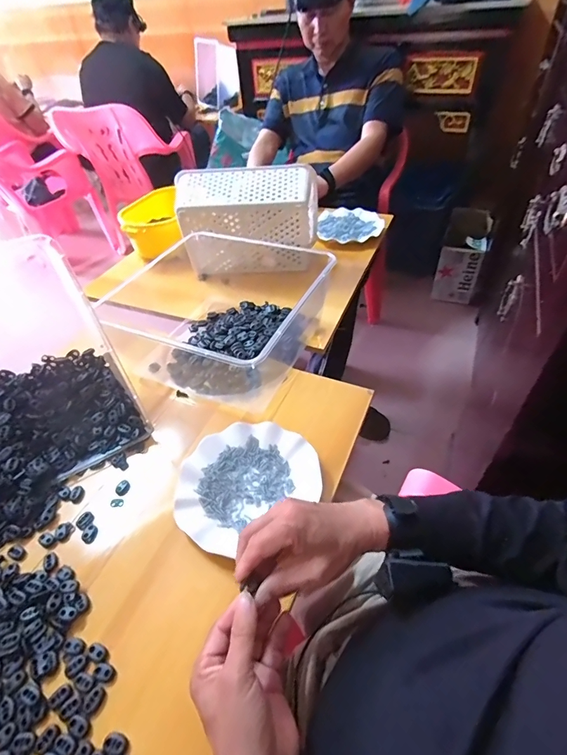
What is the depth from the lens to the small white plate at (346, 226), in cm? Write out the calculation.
Edges: (316, 225), (384, 225)
Actual size across the view ≈ 17.5 cm
Apparent size = 384 - 316 = 68 px
Focal length ≈ 380 px
Distance from the camera = focal length · actual size / apparent size = 380 · 17.5 / 68 = 97.8 cm
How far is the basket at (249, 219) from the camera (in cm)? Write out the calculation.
Edges: (174, 208), (318, 208)
Actual size across the view ≈ 31.3 cm
Apparent size = 318 - 174 = 144 px
Distance from the camera = focal length · actual size / apparent size = 380 · 31.3 / 144 = 82.6 cm
